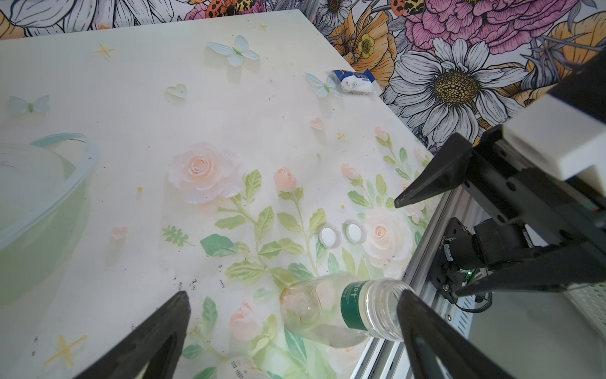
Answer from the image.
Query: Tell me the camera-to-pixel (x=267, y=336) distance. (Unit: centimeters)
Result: 29.3cm
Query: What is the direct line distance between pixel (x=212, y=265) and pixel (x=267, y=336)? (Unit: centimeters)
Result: 12.0cm
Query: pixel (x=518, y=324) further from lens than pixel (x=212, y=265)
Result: yes
